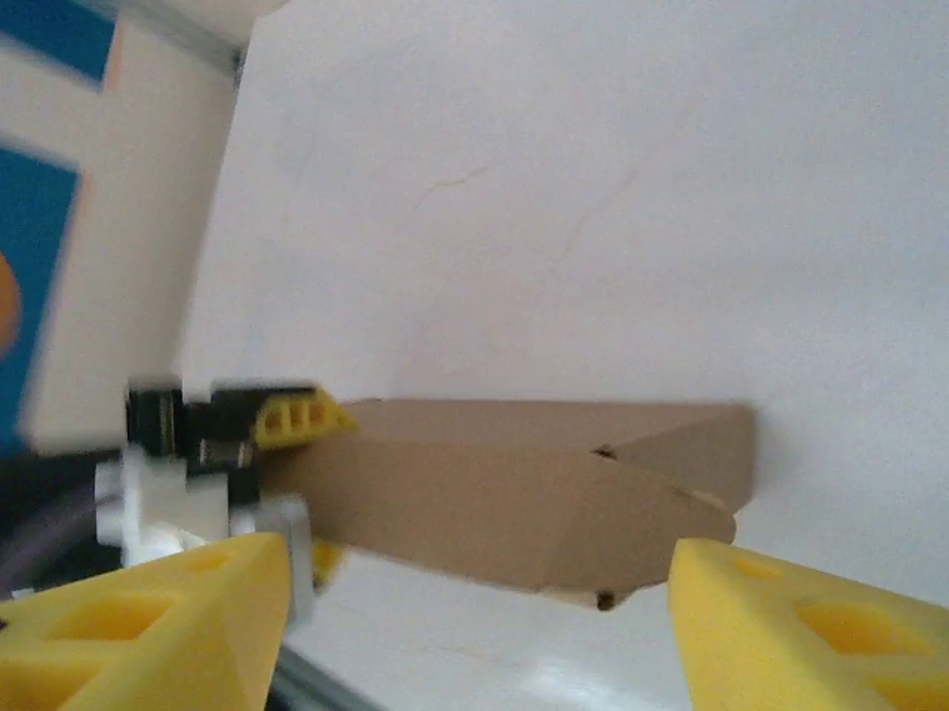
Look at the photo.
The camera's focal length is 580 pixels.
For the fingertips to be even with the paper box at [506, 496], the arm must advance 6.9 centimetres.
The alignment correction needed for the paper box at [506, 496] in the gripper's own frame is 0.8 centimetres to the right and 4.5 centimetres down.
